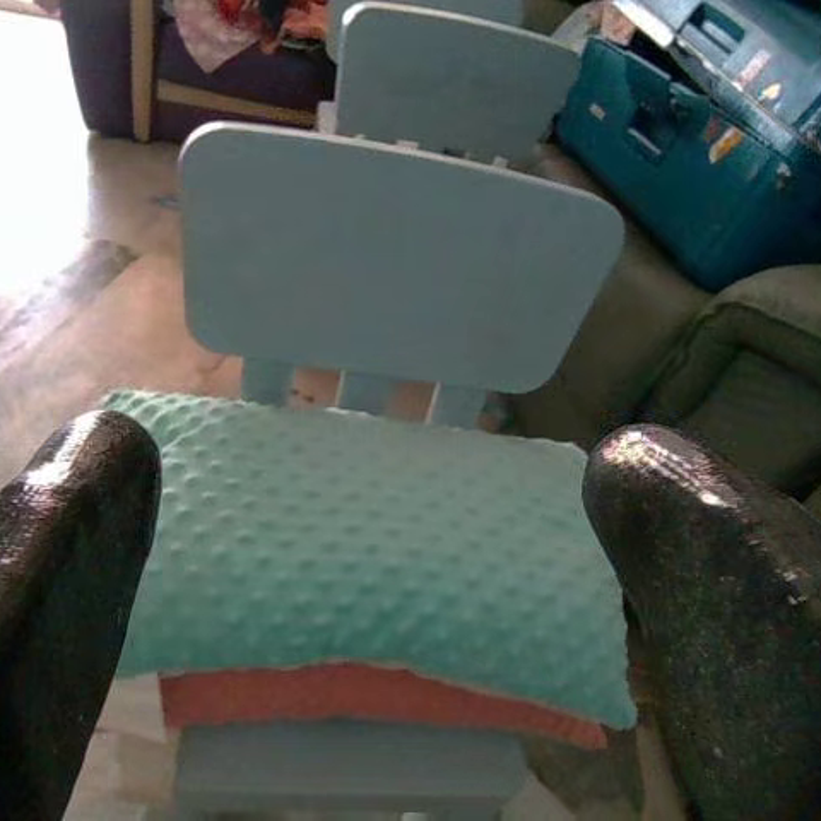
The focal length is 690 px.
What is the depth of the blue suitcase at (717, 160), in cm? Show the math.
Real size ≈ 28.3 cm
Endpoints: (706, 287), (725, 76)
Size in pixels = √((725 - 706)² + (287 - 76)²) = 212 px
Distance from the camera = focal length · real size / size in pixels = 690 · 28.3 / 212 = 92.1 cm
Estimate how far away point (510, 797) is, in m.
0.545
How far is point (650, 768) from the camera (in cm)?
89.3
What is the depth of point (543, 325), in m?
0.623
